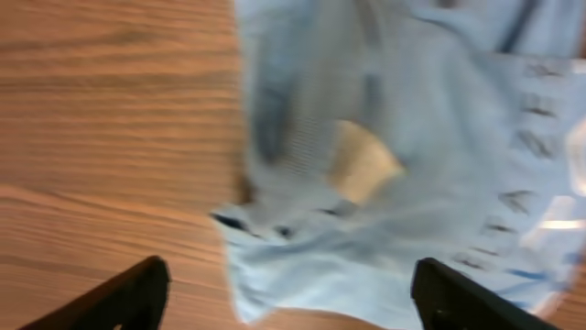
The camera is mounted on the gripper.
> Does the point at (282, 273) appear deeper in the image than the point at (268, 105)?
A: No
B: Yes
B
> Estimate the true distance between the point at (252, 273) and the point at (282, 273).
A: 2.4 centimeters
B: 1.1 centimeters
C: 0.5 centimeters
A
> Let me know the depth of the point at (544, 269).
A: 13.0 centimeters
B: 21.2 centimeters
B
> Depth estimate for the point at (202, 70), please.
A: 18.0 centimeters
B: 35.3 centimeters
A
